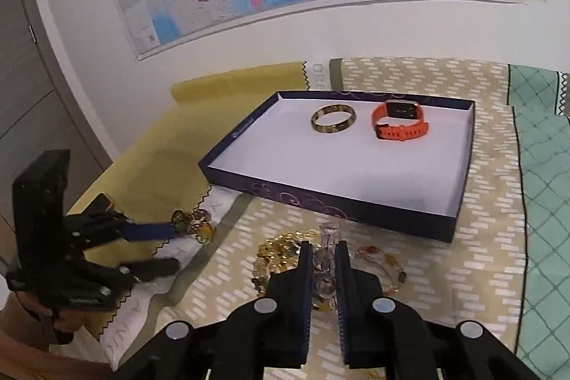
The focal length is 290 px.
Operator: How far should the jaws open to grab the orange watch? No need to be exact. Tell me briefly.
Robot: The true width of the orange watch is 67 mm.
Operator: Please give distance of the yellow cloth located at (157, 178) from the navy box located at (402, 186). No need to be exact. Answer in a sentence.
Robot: The real-world distance between the yellow cloth located at (157, 178) and the navy box located at (402, 186) is approximately 359 mm.
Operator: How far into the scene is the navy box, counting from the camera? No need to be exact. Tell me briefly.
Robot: The navy box is at a depth of 268 mm.
